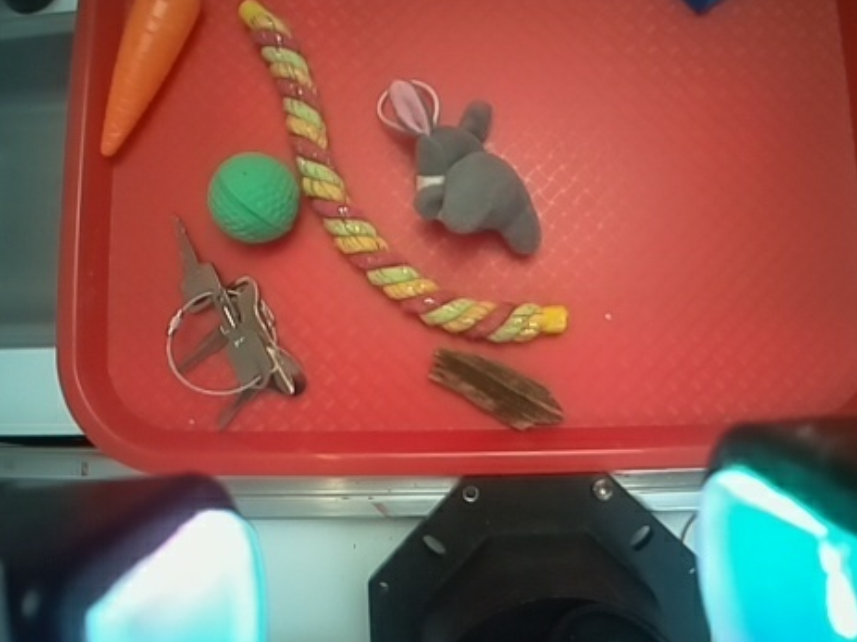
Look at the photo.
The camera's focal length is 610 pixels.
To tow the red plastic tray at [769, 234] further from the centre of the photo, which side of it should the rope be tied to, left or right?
Right
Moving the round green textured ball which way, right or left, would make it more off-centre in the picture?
Left
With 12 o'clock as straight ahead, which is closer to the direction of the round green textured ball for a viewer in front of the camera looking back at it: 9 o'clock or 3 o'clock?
3 o'clock
